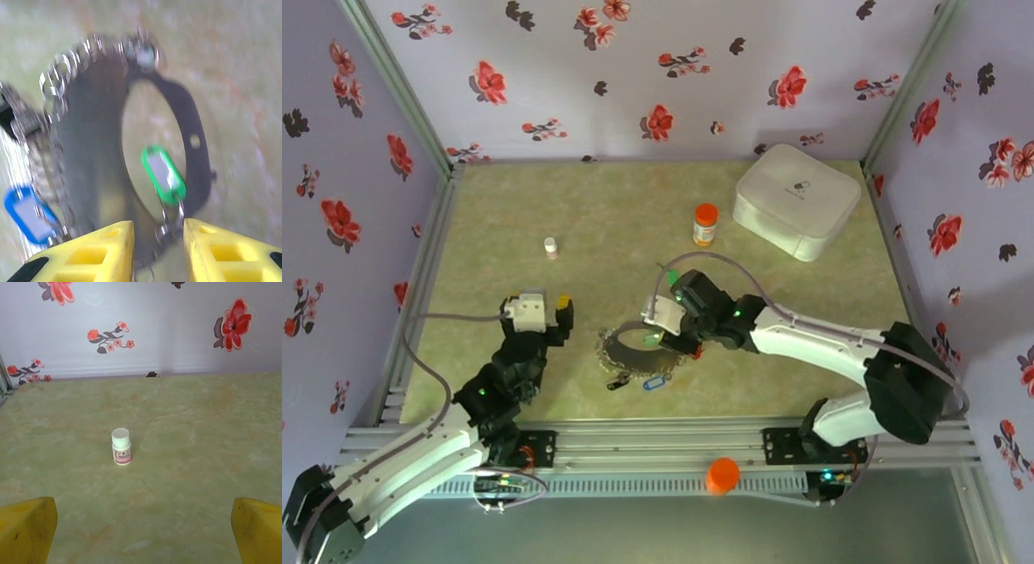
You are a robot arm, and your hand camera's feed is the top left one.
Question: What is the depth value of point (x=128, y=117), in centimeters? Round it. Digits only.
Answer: 19

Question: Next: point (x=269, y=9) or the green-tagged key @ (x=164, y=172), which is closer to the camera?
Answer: green-tagged key @ (x=164, y=172)

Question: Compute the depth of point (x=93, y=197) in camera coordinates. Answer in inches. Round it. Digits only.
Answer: 7

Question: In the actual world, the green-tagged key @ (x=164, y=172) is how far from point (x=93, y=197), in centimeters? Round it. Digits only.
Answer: 6

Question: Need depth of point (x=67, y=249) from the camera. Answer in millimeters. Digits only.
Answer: 70

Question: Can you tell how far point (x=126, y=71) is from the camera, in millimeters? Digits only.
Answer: 197

